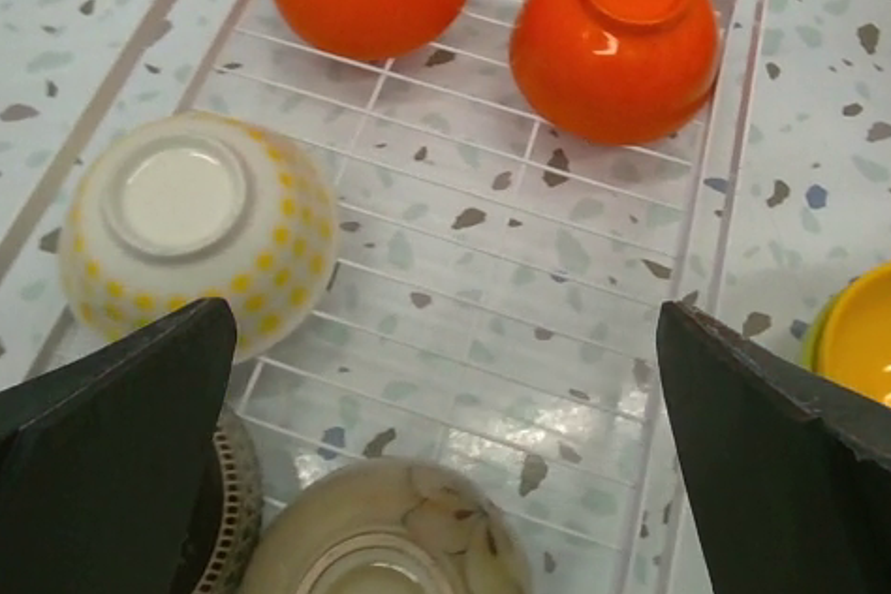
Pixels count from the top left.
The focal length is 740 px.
If the robot picked up the dish rack @ <478, 341>, would it need to carry it left or right to reach the cream bowl @ <202, 205>? Answer in JSON.
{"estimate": "left"}
Say the robot moves its gripper 130 mm forward in the direction it's pointing. Would the fingertips end up past where they'd be level with the cream bowl @ <202, 205>? Answer in JSON.
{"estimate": true}
